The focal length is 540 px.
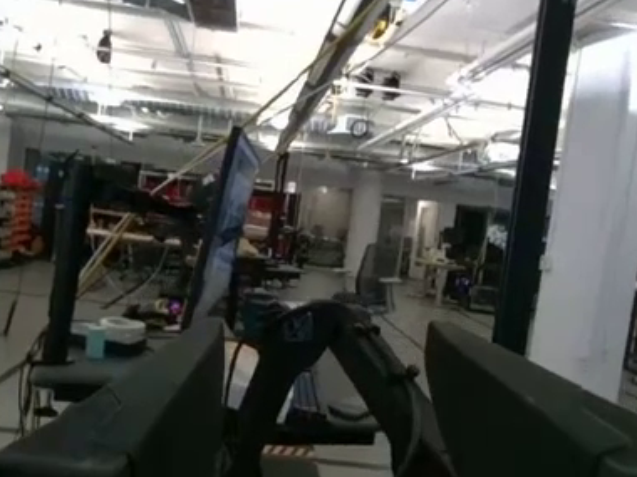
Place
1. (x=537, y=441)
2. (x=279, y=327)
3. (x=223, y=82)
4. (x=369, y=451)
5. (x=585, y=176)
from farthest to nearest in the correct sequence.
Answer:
(x=223, y=82)
(x=585, y=176)
(x=369, y=451)
(x=279, y=327)
(x=537, y=441)

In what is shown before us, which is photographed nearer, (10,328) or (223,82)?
(10,328)

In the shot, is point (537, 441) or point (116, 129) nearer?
point (537, 441)

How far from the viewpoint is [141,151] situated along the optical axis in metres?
5.502

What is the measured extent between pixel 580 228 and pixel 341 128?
253.7 centimetres

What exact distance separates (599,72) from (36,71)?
4886mm

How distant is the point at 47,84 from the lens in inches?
201.78

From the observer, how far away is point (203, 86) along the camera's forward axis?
5403mm

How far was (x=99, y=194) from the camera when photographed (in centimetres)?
103.9

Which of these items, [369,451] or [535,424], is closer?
[535,424]

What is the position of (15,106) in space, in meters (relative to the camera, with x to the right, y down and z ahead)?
(-2.977, -1.303, 5.116)

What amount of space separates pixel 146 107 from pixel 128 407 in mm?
5742

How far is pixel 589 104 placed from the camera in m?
4.028

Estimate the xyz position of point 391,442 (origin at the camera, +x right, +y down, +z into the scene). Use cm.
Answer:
(6.0, 17.2, 45.9)

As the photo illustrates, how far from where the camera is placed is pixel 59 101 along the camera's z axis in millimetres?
5208

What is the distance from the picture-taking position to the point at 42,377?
3.148 ft

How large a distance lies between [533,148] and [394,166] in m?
5.050

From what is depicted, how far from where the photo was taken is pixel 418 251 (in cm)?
568.7

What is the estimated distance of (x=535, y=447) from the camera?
0.069m

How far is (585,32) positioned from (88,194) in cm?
396.9

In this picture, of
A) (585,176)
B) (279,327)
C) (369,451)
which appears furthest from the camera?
(585,176)

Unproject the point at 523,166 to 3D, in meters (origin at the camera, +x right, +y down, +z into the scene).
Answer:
(0.263, -0.093, 0.722)

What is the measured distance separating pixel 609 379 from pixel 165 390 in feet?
14.894
